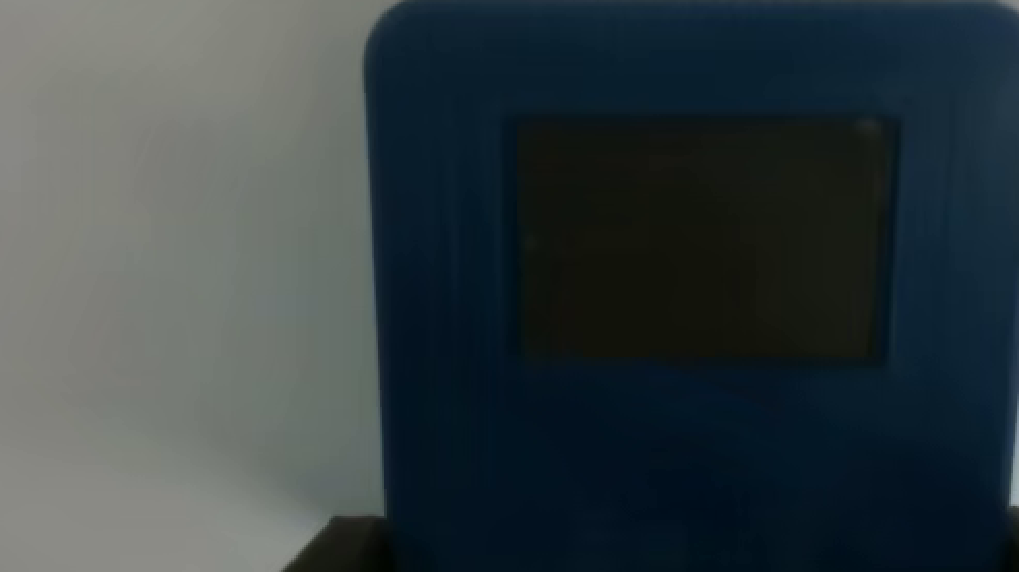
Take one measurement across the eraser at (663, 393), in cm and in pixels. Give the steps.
Real size ≈ 5.3 cm
Edge pixels: (381, 393), (1015, 393)
Size in pixels = 1015 - 381 = 634 px
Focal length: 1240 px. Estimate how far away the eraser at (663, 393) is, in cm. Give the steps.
Depth = focal length · real size / size in pixels = 1240 · 5.3 / 634 = 10.4 cm
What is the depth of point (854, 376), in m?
0.103
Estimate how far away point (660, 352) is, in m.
0.103
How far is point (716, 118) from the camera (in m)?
0.099
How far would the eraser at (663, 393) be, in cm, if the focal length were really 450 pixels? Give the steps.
Depth = focal length · real size / size in pixels = 450 · 5.3 / 634 = 3.8 cm
